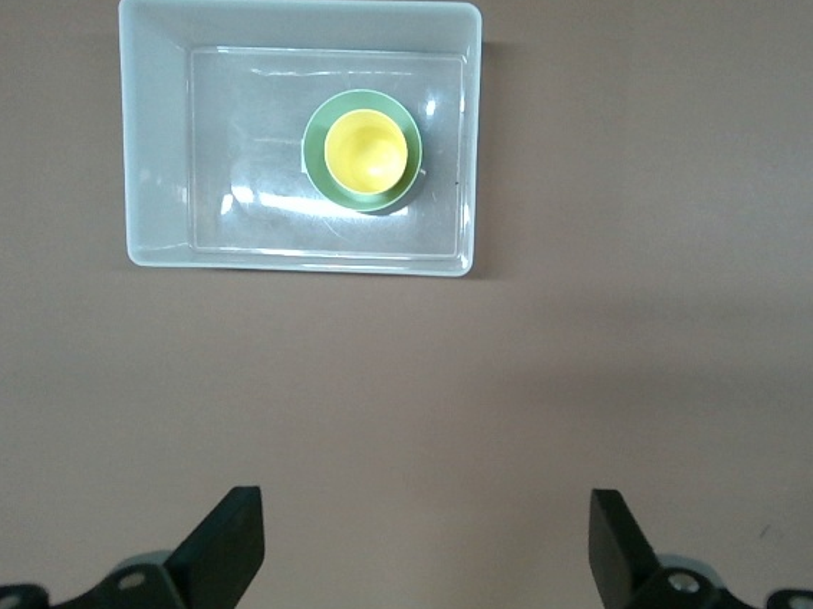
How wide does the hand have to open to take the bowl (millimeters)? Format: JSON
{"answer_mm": 120}
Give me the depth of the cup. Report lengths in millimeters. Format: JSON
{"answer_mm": 565}
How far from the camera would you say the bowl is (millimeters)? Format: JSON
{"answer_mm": 572}
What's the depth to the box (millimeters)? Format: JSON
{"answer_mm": 543}
